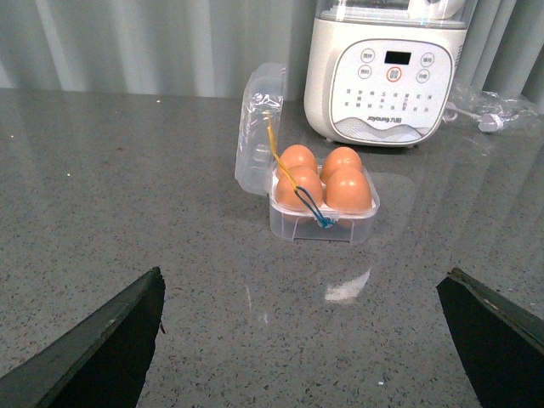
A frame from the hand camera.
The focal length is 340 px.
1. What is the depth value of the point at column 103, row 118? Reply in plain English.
The z-distance from the camera to the point at column 103, row 118 is 58.0 cm.
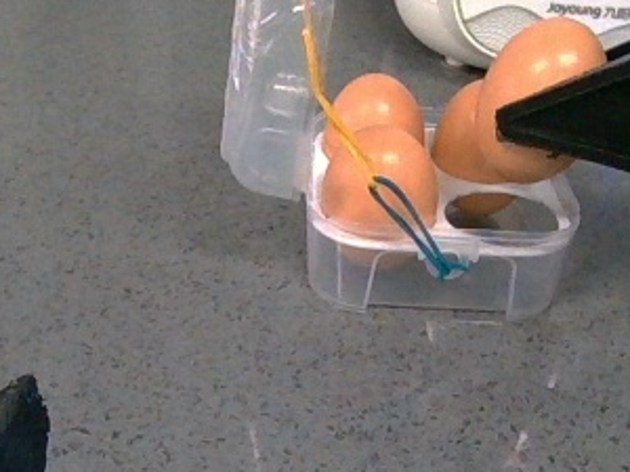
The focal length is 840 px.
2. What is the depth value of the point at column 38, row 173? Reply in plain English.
The z-distance from the camera to the point at column 38, row 173 is 39.0 cm.
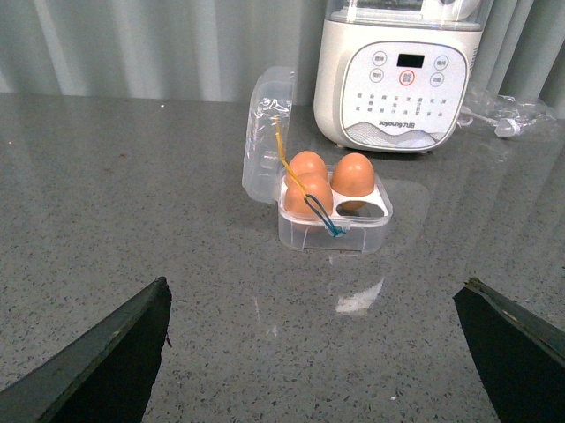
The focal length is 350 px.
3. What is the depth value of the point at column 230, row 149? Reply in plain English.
The z-distance from the camera to the point at column 230, row 149 is 50.3 cm.
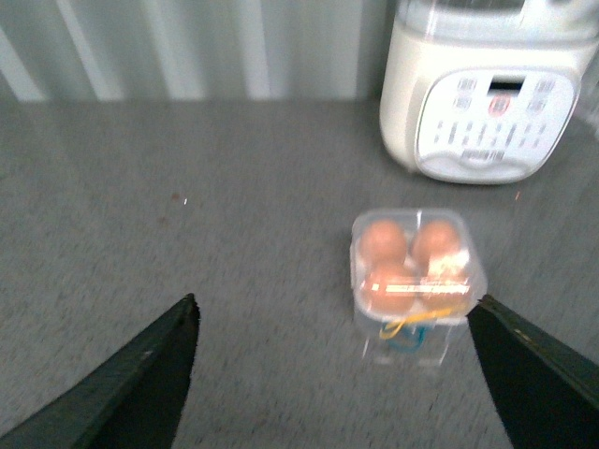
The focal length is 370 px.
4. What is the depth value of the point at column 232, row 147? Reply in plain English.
The z-distance from the camera to the point at column 232, row 147 is 55.0 cm.
